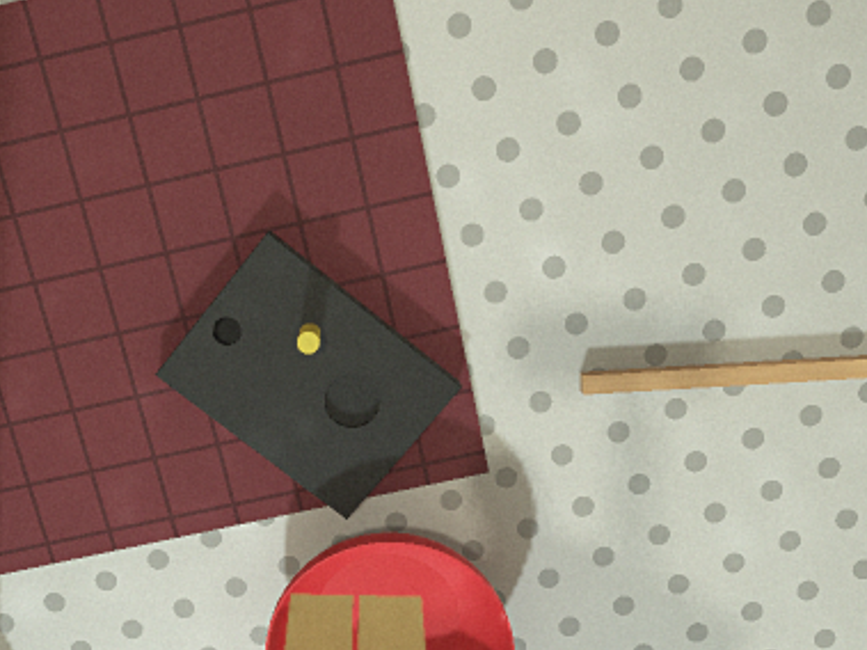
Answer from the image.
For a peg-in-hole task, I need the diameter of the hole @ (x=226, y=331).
13 millimeters
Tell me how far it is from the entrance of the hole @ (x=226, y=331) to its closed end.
7 millimeters
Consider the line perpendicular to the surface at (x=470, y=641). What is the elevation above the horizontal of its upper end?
55 degrees
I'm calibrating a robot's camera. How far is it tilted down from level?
77 degrees
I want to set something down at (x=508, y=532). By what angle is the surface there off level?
0 degrees
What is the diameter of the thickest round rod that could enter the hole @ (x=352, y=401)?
24 millimeters
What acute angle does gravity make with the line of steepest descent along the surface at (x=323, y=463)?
90 degrees
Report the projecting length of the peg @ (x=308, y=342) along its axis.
17 millimeters
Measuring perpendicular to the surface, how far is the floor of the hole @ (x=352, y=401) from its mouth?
3 millimeters
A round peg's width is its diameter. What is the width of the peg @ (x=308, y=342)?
9 millimeters
